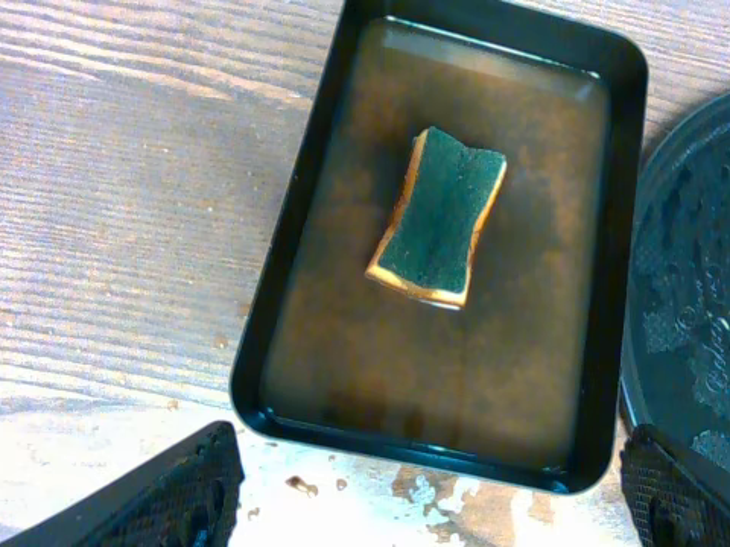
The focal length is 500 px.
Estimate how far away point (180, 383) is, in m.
0.257
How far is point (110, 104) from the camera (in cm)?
28.7
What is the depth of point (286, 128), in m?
0.300
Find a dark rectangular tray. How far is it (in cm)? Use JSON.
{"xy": [491, 22], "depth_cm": 31.1}
